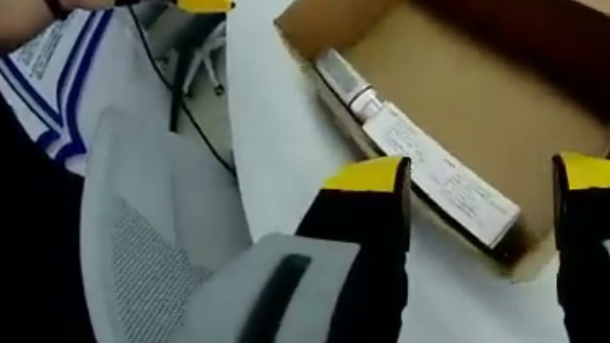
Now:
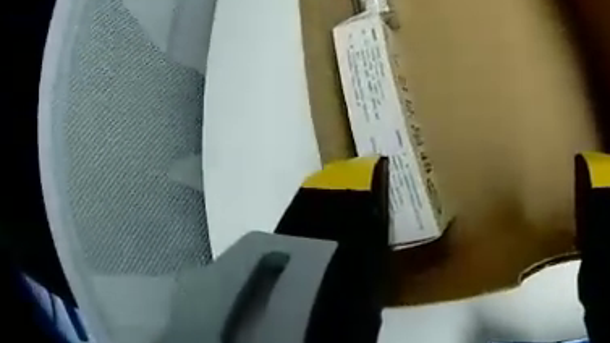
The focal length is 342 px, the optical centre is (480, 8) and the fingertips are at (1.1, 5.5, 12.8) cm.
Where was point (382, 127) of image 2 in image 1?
[430, 163]
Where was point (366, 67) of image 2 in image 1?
[399, 134]
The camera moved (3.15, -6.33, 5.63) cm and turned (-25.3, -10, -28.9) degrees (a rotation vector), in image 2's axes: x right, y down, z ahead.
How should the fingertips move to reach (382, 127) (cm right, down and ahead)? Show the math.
Match in image 1: (430, 163)
Lens distortion: large, but it has little effect on this depth
Without the rotation = (430, 163) rotated by (25.3, 10, 28.9) degrees = (464, -18)
Parallax in y = -18 - 127 = -145 px
Pixels from centre = -18 - 8 = -26 px
Depth = (focal length * move down - pixels from centre * move ahead) / parallax = (342 * (-6.33) - (-26) * 5.63) / (-145) = (-2164.86 - (-146.38)) / (-145) = -2018.48 / (-145) = 13.9 cm
Right of the camera ~ -4.3 cm
Down from the camera ~ 5.2 cm
From the fingertips = (right, down, depth) - fingertips = (-4.3, 5.2, 13.9) - (1.1, 5.5, 12.8) = (-5.4, -0.3, 1.1) cm
Between the fingers? no
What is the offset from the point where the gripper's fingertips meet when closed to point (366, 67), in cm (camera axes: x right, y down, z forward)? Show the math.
Match in image 1: (399, 134)
Lens distortion: small
Without the rotation = (399, 134) rotated by (25.3, 10, 28.9) degrees = (450, -54)
Parallax in y = -54 - 67 = -121 px
Pixels from centre = -54 - 8 = -62 px
Depth = (focal length * move down - pixels from centre * move ahead) / parallax = (342 * (-6.33) - (-62) * 5.63) / (-121) = (-2164.86 - (-349.06)) / (-121) = -1815.8 / (-121) = 15.0 cm
Right of the camera ~ -5.2 cm
Down from the camera ~ 2.7 cm
From the fingertips = (right, down, depth) - fingertips = (-5.2, 2.7, 15.0) - (1.1, 5.5, 12.8) = (-6.3, -2.8, 2.2) cm
Between the fingers? no
